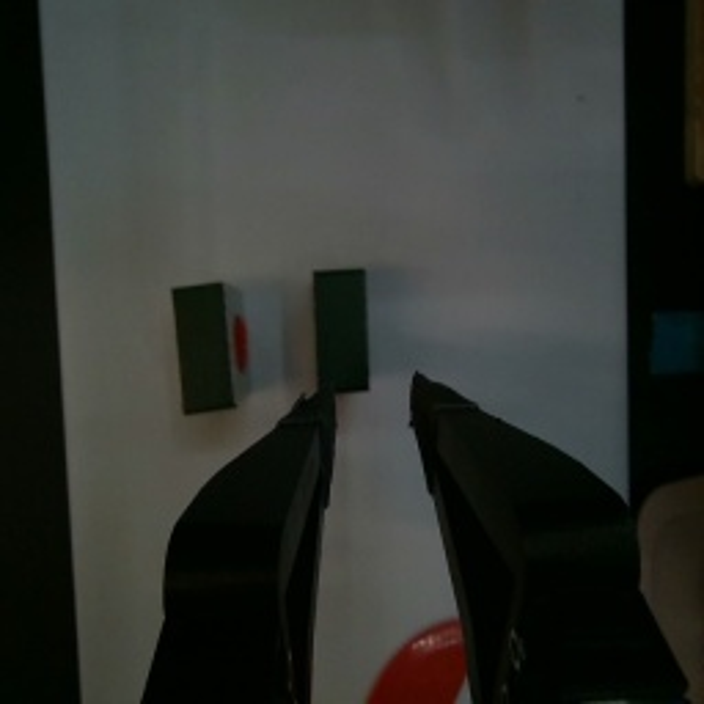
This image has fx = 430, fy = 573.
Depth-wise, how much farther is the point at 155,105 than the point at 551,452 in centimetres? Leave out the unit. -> 9.2
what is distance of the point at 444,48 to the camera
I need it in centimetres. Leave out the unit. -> 19.4
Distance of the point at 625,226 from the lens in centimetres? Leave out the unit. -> 20.3
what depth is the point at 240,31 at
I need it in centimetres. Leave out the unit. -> 18.6
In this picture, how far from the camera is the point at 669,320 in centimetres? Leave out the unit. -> 20.5
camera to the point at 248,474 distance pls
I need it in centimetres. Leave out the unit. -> 8.9
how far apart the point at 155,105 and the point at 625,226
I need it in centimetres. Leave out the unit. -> 21.8
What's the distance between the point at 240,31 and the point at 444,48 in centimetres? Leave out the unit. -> 9.1
